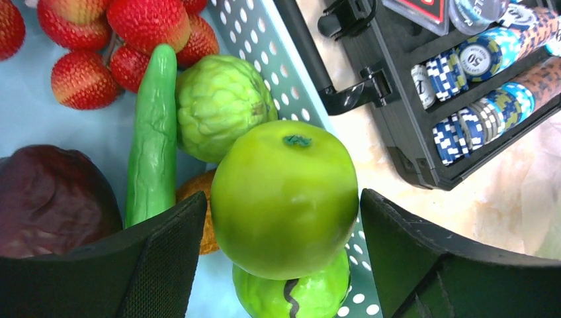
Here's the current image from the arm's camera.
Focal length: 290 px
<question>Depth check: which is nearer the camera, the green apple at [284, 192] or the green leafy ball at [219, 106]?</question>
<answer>The green apple is nearer.</answer>
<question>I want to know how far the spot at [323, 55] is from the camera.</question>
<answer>Close to 25.6 cm.</answer>
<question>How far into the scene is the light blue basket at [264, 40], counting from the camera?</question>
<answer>The depth is 17.3 cm.</answer>
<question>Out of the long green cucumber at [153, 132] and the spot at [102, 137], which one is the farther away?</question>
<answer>That's the spot at [102, 137].</answer>
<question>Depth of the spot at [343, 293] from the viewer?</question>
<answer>18.0 cm.</answer>
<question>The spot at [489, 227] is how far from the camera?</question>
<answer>About 33.1 cm.</answer>
